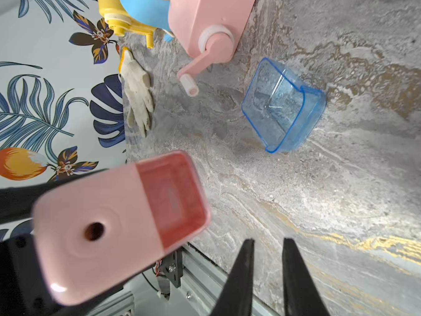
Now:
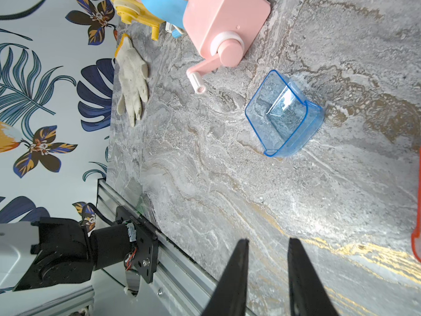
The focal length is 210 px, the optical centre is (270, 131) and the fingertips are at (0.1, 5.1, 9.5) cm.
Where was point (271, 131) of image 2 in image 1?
[273, 125]
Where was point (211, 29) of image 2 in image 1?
[195, 25]
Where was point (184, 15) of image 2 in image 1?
[168, 16]
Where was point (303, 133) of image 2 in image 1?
[305, 123]
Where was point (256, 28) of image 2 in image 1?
[244, 17]
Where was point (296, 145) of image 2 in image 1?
[299, 137]
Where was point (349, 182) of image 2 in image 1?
[361, 170]
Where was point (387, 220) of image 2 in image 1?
[409, 209]
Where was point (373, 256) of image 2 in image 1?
[397, 249]
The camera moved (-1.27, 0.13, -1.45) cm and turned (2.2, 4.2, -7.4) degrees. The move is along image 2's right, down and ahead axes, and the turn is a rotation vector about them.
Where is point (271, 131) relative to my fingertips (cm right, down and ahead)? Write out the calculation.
In image 1: (273, 125)
Lens distortion: small
Without the rotation = (273, 125) rotated by (-2.2, -4.2, 7.4) degrees = (258, 132)
Shift in x = 258 - 271 = -13 px
Pixels from centre = 258 - 270 = -12 px
Depth = (focal length * move right - pixels from centre * move ahead) / shift = (210 * (-1.27) - (-12) * (-1.45)) / (-13) = (-266.7 - 17.4) / (-13) = -284.1 / (-13) = 21.9 cm
Right of the camera = (x - centre x) * depth / focal length = (271 - 270) * 21.9 / 210 = 0.1 cm
Down from the camera = (y - centre y) * depth / focal length = (131 - 131) * 21.9 / 210 = 0.0 cm
From the fingertips = (right, down, depth) - fingertips = (0.1, 0.0, 21.9) - (0.1, 5.1, 9.5) = (0.0, -5.1, 12.4) cm
Between the fingers? no
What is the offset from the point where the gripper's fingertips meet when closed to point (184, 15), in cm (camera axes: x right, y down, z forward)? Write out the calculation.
In image 1: (168, 16)
Lens distortion: small
Without the rotation = (168, 16) rotated by (-2.2, -4.2, 7.4) degrees = (166, 9)
Shift in x = 166 - 184 = -18 px
Pixels from centre = 166 - 270 = -104 px
Depth = (focal length * move right - pixels from centre * move ahead) / shift = (210 * (-1.27) - (-104) * (-1.45)) / (-18) = (-266.7 - 150.8) / (-18) = -417.5 / (-18) = 23.2 cm
Right of the camera ≈ -9.5 cm
Down from the camera ≈ -12.0 cm
From the fingertips = (right, down, depth) - fingertips = (-9.5, -12.0, 23.2) - (0.1, 5.1, 9.5) = (-9.6, -17.1, 13.7) cm
Between the fingers? no
